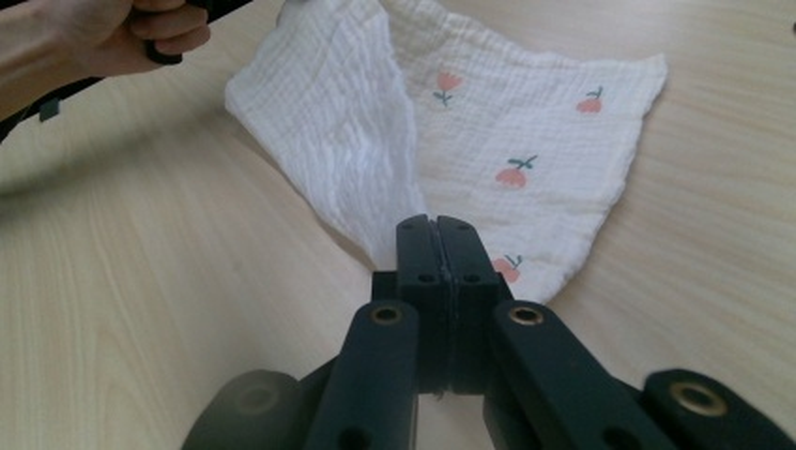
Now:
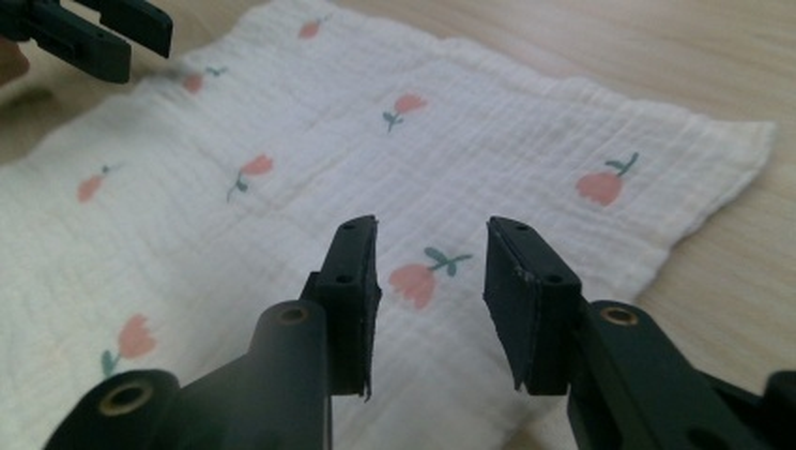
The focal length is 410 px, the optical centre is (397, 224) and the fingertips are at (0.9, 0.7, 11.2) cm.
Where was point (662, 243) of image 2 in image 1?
[599, 207]
